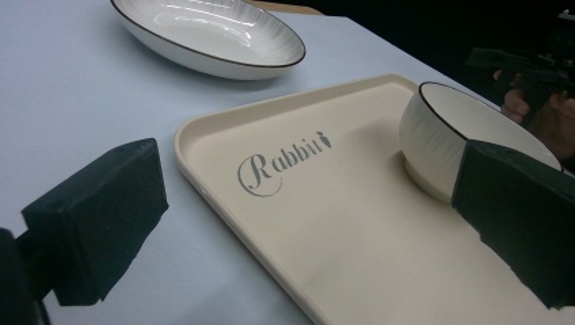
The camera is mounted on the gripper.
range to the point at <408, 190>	23.2 cm
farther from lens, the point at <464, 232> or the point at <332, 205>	The point at <464, 232>
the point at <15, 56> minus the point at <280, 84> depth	-10.5 cm
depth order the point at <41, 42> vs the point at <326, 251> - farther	The point at <41, 42>
